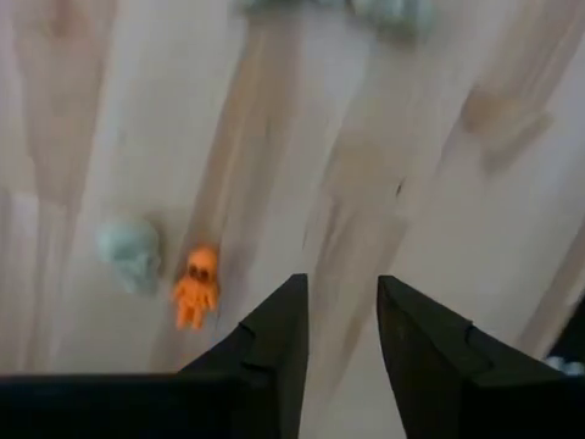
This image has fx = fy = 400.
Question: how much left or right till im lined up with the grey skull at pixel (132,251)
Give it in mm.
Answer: left by 80mm

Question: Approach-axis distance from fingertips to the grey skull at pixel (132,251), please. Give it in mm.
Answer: 46mm

